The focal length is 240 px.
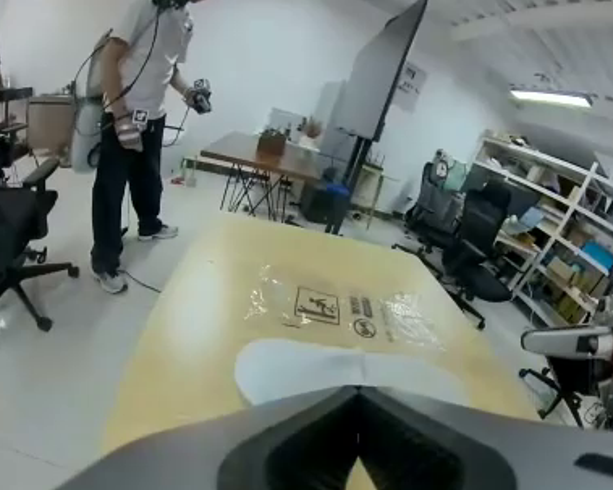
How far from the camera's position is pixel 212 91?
273.6 cm

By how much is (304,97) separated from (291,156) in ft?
5.749

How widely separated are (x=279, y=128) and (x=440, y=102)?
95.12 inches

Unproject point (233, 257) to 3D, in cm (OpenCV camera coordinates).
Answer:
(-13.5, 2.3, 45.6)

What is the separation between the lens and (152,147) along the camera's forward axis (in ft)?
4.178

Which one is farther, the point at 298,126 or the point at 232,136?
the point at 298,126

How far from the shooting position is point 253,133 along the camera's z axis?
3.026 meters

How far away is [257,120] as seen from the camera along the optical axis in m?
2.957

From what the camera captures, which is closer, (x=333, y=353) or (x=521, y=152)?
(x=333, y=353)

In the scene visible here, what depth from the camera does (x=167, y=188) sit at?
248.1 cm

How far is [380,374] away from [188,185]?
2.879 meters

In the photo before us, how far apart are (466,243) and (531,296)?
1.953m

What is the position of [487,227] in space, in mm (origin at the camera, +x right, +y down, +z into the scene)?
(1463, -177, 1662)

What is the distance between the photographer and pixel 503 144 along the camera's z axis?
2.848 metres

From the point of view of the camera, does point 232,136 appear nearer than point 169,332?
No

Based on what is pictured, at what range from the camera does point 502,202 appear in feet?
5.260

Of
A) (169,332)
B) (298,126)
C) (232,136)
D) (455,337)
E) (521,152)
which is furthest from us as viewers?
(521,152)

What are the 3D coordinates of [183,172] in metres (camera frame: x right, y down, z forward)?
(-1.439, -0.850, 2.769)

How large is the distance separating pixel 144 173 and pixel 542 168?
454.8cm

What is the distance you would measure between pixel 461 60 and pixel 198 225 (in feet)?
12.863

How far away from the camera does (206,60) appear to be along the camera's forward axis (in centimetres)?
256.1

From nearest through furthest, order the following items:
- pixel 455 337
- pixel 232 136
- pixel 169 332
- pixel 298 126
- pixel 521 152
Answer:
pixel 169 332, pixel 455 337, pixel 232 136, pixel 298 126, pixel 521 152

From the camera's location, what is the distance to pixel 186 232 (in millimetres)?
1896
